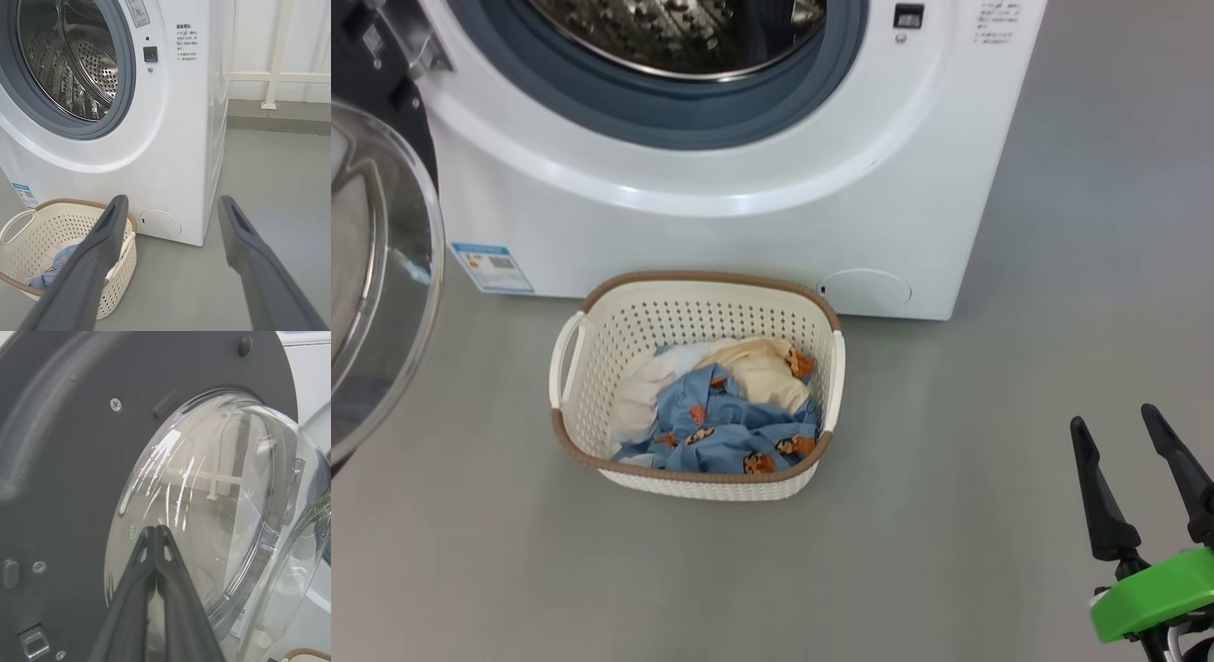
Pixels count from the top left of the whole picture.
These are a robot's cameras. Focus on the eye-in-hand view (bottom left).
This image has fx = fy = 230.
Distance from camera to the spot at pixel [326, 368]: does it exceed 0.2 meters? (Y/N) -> Y
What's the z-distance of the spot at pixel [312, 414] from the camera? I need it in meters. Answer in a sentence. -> The spot at pixel [312, 414] appears at a camera distance of 0.363 meters.
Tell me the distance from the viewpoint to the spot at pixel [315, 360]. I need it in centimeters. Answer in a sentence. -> Along the camera's viewing axis, the spot at pixel [315, 360] is 34.3 centimeters out.
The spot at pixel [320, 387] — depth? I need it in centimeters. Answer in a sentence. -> From the lens, the spot at pixel [320, 387] is about 34.9 centimeters away.
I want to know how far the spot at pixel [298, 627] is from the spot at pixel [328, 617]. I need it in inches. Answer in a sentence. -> The direct distance between the spot at pixel [298, 627] and the spot at pixel [328, 617] works out to 2.6 inches.
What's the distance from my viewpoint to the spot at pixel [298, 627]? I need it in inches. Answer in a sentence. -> The spot at pixel [298, 627] lies at roughly 19.2 inches from the camera.
